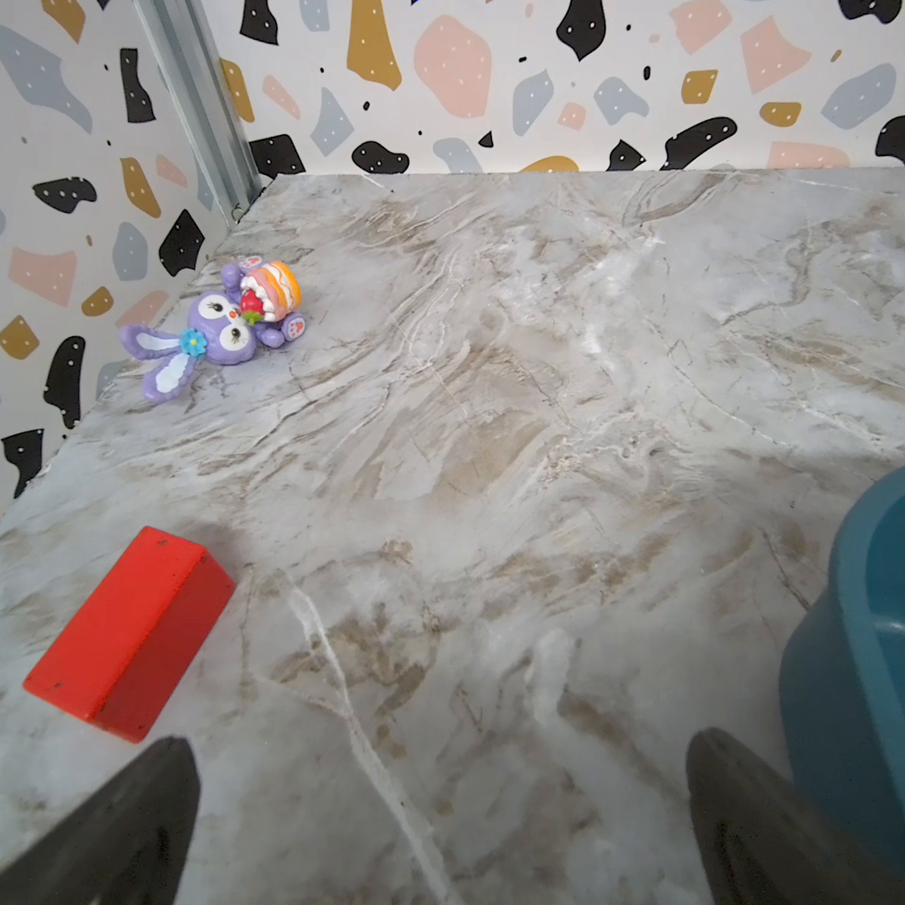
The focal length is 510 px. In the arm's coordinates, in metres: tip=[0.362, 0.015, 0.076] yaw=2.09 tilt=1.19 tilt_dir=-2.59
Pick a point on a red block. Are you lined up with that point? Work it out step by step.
Red block: pixel (114, 664)
Spot straight below the gripper: (463, 818)
Error right in the image ≈ -0.105 m
Error up in the image ≈ 0.036 m
Image right, in the arm's axes = (cos(yaw), sin(yaw)) = (cos(2.09), sin(2.09)) = (-0.496, 0.868)
Image up, in the arm's axes = (-sin(yaw), cos(yaw)) = (-0.868, -0.496)
Move = error right · image right + error up · image up = -0.105 · (-0.496, 0.868) + 0.036 · (-0.868, -0.496) = (0.021, -0.109) m
New position = tip + move = (0.362, 0.015) + (0.021, -0.109) = (0.383, -0.094) m
Distance to move = √(0.021² + (-0.109)²) = 0.111 m
Lined up (within 0.02 m)? 0.111 ≥ 0.02, so no
